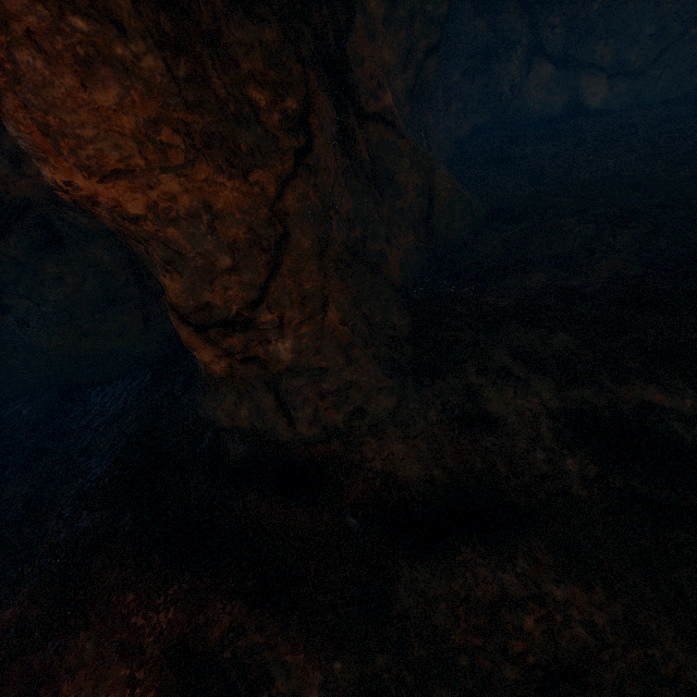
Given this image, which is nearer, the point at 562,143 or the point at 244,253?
the point at 244,253

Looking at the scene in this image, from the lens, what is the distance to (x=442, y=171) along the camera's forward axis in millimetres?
4930

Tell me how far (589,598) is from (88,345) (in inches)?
234

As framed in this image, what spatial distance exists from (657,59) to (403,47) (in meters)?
5.31

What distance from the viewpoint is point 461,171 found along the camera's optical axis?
7.04m

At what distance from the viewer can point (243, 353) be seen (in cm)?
277

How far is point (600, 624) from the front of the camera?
69.2 inches

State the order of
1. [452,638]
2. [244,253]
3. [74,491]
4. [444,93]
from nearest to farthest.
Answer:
[452,638], [244,253], [74,491], [444,93]

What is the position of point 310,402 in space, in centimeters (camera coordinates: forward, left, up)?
(298, 32, -46)

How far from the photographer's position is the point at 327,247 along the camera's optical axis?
3.28 m

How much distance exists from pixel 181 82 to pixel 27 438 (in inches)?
191

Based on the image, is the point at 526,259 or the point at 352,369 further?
the point at 526,259

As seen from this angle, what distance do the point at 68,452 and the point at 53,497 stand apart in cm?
72

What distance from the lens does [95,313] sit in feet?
15.6

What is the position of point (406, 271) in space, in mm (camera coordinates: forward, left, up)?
(4406, -737, 971)

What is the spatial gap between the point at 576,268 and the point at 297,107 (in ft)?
10.7

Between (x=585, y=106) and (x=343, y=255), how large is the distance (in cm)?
796

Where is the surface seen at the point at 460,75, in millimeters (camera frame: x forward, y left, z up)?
(7984, -2557, 6250)

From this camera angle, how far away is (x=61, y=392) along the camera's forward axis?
518 cm

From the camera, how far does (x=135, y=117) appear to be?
77.7 inches

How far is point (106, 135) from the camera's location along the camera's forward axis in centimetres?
197

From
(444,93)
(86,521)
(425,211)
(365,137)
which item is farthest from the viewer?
(444,93)

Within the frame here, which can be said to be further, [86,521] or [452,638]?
[86,521]
